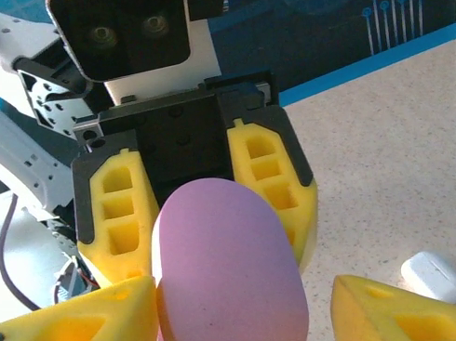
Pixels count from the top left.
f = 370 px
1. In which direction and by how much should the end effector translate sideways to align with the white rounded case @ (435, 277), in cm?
Around 19.6 cm right.
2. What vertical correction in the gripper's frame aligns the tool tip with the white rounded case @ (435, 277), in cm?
You'd move 19.9 cm down.
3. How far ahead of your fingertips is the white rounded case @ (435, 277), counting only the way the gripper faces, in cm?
Roughly 21.0 cm.
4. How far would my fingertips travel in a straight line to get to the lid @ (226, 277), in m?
The lid @ (226, 277) is 0.007 m away.
